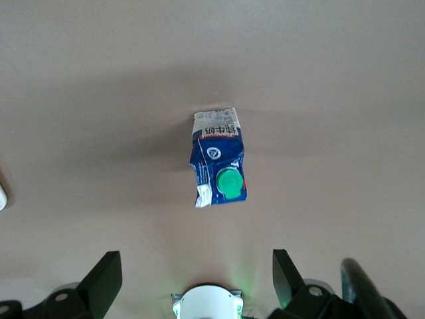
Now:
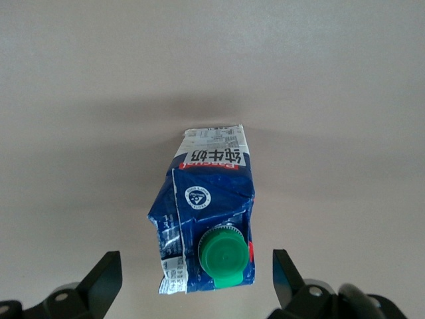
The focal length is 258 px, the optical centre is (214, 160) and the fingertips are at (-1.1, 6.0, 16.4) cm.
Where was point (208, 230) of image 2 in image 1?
[221, 170]
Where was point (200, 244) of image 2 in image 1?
[217, 177]
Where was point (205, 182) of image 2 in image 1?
[216, 145]
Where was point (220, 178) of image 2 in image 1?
[224, 142]
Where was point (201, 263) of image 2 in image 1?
[218, 187]
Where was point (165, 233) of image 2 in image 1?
[198, 171]
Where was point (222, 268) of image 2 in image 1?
[229, 188]
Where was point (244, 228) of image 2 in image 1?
[239, 168]
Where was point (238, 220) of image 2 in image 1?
[236, 164]
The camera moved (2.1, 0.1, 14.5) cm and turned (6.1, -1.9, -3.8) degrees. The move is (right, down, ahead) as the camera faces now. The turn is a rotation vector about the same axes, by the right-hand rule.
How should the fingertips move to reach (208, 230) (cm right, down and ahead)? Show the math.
Same point in image 1: (221, 170)
Lens distortion: small
With the camera's turn undone = (221, 170) rotated by (-6.1, 1.9, 3.8) degrees = (228, 198)
Shift in y = 198 - 230 = -32 px
Pixels from centre = 198 - 160 = 38 px
Depth = (focal length · move down - pixels from centre · move ahead) / shift = (258 · 0.1 - 38 · 14.5) / (-32) = (25.8 - 551) / (-32) = -525.2 / (-32) = 16.4 cm
Right of the camera = (x - centre x) · depth / focal length = (208 - 214) · 16.4 / 258 = -0.4 cm
Down from the camera = (y - centre y) · depth / focal length = (230 - 160) · 16.4 / 258 = 4.4 cm
Offset = (right, down, depth) - fingertips = (-0.4, 4.4, 16.4) - (-1.1, 6.0, 16.4) = (0.7, -1.6, 0.0) cm
Would the fingertips close on that exact spot? maybe
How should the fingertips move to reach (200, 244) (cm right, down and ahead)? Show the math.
Same point in image 1: (217, 177)
Lens distortion: small
With the camera's turn undone = (217, 177) rotated by (-6.1, 1.9, 3.8) degrees = (224, 205)
Shift in y = 205 - 244 = -39 px
Pixels from centre = 205 - 160 = 45 px
Depth = (focal length · move down - pixels from centre · move ahead) / shift = (258 · 0.1 - 45 · 14.5) / (-39) = (25.8 - 652.5) / (-39) = -626.7 / (-39) = 16.1 cm
Right of the camera = (x - centre x) · depth / focal length = (200 - 214) · 16.1 / 258 = -0.9 cm
Down from the camera = (y - centre y) · depth / focal length = (244 - 160) · 16.1 / 258 = 5.2 cm
Offset = (right, down, depth) - fingertips = (-0.9, 5.2, 16.1) - (-1.1, 6.0, 16.4) = (0.2, -0.8, -0.3) cm
Would the fingertips close on that exact spot? yes
